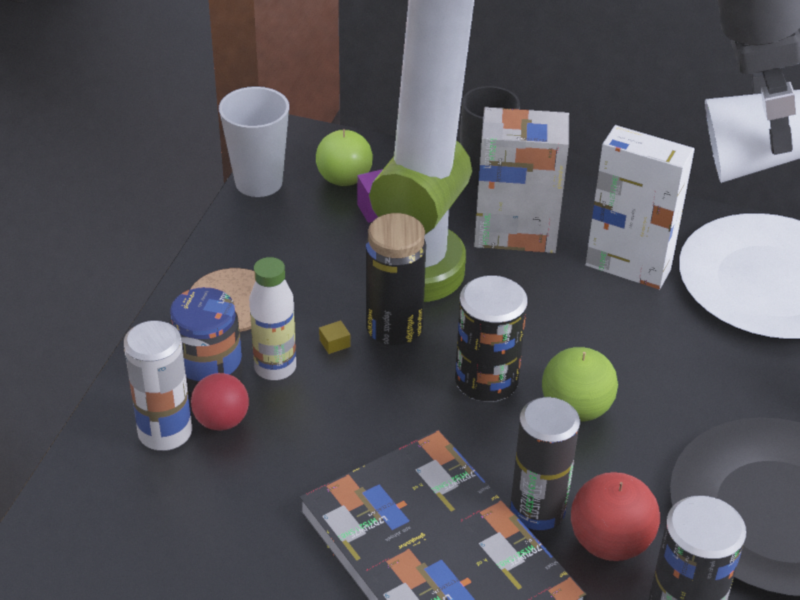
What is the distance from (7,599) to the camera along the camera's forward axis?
1283 millimetres

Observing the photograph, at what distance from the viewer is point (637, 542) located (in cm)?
128.5

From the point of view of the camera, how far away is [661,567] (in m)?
1.235

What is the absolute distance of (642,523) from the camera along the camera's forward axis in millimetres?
1282

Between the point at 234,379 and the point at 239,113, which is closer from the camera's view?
the point at 234,379

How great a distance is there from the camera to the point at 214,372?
1.442 metres

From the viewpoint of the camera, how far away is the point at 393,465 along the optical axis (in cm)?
137.6

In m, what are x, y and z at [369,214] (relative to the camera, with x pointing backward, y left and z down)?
(-1.669, 0.036, -0.100)

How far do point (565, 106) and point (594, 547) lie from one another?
90.0 centimetres

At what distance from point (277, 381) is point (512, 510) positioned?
0.958 ft

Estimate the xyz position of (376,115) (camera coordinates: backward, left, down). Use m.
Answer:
(-2.156, 0.035, -0.278)

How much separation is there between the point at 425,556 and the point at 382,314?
29.6cm

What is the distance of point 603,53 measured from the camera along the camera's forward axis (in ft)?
6.444

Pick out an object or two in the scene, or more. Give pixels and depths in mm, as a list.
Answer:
- block (334, 337): 1509 mm
- jar (207, 334): 1408 mm

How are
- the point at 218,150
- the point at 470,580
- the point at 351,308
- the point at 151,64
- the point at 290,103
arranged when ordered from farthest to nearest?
the point at 151,64, the point at 218,150, the point at 290,103, the point at 351,308, the point at 470,580

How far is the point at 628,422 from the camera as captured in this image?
1453 millimetres

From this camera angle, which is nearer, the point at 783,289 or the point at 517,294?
the point at 517,294

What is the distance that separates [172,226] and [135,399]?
164.5 cm
